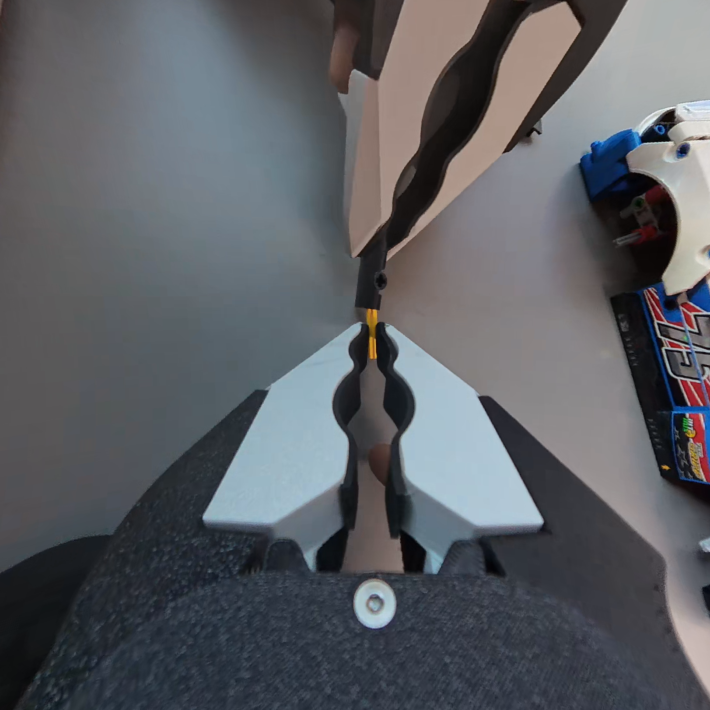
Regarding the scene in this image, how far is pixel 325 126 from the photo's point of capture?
0.173 m

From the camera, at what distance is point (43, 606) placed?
114 mm

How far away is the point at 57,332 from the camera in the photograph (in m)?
0.143

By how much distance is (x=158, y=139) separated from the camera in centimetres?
16.0

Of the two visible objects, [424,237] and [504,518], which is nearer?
[504,518]

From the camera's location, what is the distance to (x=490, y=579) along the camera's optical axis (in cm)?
5.1

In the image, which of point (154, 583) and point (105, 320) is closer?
point (154, 583)

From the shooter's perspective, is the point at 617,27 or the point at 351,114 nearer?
the point at 351,114

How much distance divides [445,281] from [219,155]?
0.118 m

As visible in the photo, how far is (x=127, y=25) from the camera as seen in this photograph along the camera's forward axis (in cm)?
16.5

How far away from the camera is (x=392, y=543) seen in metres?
0.148

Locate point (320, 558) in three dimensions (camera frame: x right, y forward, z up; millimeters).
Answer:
(-13, 142, -82)

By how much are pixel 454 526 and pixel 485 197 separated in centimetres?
17.1

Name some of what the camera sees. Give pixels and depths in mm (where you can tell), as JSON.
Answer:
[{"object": "grey table", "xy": [162, 209], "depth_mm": 156}, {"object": "short yellow axle", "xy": [372, 339]}]

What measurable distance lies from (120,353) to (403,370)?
0.114 m

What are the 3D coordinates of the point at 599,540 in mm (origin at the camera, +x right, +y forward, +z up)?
(43, 58, -32)

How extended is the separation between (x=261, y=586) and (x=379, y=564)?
0.363 ft

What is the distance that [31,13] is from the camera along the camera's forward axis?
0.160m
